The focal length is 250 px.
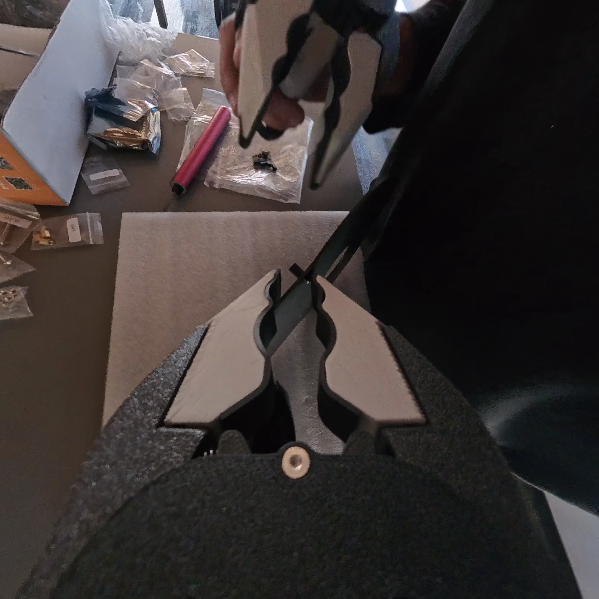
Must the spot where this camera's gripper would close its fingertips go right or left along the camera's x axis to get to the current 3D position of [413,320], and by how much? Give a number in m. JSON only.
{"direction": "right", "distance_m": 0.108}

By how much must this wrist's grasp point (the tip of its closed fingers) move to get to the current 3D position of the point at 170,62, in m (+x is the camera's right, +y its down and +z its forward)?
(-0.205, -0.363, 0.248)

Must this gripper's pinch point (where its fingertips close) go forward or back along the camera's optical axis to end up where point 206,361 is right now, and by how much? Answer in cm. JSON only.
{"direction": "back", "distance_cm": 7.3}

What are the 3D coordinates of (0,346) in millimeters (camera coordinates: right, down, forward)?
(-261, 41, 219)

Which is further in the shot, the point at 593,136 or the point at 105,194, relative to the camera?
the point at 105,194

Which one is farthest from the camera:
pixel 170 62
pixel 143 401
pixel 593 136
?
pixel 170 62

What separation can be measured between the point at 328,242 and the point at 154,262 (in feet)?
0.70

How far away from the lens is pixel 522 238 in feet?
0.49

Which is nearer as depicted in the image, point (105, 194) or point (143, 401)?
point (143, 401)

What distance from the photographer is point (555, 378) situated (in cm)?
14.2

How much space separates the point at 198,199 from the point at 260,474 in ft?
1.09

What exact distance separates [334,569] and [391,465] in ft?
0.06

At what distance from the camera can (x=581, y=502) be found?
167 mm

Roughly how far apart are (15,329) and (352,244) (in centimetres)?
30.5

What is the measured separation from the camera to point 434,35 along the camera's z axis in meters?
0.23

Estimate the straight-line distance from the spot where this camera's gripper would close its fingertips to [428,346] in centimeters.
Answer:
14.8

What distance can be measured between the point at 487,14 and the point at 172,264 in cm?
31.4

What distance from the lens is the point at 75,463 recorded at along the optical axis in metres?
0.20

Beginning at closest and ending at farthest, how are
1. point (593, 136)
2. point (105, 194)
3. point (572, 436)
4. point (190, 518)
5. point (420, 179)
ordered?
point (190, 518), point (593, 136), point (572, 436), point (420, 179), point (105, 194)

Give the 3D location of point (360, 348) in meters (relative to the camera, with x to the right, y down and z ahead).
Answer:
(0.020, 0.016, 0.085)

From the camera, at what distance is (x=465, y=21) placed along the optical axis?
0.17 meters

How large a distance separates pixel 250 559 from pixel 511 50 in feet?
0.82

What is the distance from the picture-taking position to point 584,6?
0.12 meters

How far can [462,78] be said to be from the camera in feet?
0.56

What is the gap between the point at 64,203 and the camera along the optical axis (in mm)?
273

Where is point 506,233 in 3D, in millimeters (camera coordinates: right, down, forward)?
(128, -41, 155)

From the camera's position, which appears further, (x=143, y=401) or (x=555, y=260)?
(x=555, y=260)
